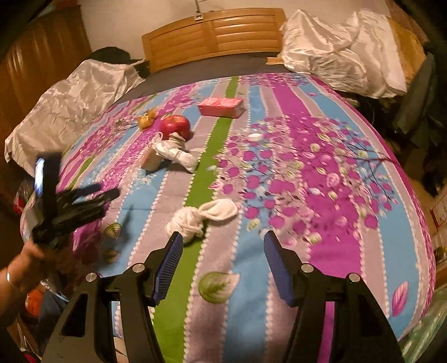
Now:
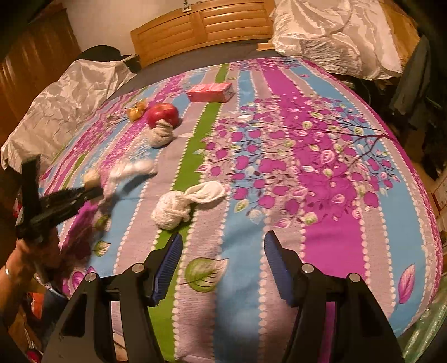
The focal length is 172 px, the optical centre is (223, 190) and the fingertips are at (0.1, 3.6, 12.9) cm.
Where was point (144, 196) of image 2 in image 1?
[156, 208]
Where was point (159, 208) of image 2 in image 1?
[175, 223]
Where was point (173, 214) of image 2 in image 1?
[188, 230]
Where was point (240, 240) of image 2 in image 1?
[251, 257]
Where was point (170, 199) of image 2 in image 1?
[185, 215]
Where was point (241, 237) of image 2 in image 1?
[252, 254]
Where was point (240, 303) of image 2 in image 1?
[250, 314]
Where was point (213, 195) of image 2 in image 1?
[226, 213]
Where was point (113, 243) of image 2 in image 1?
[124, 252]
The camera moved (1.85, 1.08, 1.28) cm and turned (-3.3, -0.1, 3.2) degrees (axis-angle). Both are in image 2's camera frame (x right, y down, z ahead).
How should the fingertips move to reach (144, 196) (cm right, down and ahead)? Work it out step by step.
Same point in image 1: (156, 208)
Lens distortion: too large to triangulate
Depth ≈ 26.1 cm
Right of the camera ≈ -12.9 cm
Down from the camera ≈ 0.9 cm
From the fingertips = (right, down, depth) - fingertips = (-12.9, 0.9, 26.1) - (0.1, 3.6, 12.9) = (-13.0, -2.7, 13.2) cm
Between the fingers? no
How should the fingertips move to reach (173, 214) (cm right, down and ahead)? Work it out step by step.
Same point in image 1: (188, 230)
Lens distortion: small
Without the rotation = (188, 230) rotated by (3.3, 0.1, -3.2) degrees = (191, 222)
Parallax in x = 191 - 173 = 18 px
Pixels from centre = 191 - 223 = -32 px
Depth = (focal length · move right - pixels from centre · move ahead) / parallax = (172 · 1.85 - (-32) · 1.28) / 18 = (318.2 - (-40.96)) / 18 = 359.16 / 18 = 20.0 cm
Right of the camera ≈ -5.9 cm
Down from the camera ≈ 2.9 cm
From the fingertips = (right, down, depth) - fingertips = (-5.9, 2.9, 20.0) - (0.1, 3.6, 12.9) = (-6.0, -0.7, 7.1) cm
Between the fingers? no
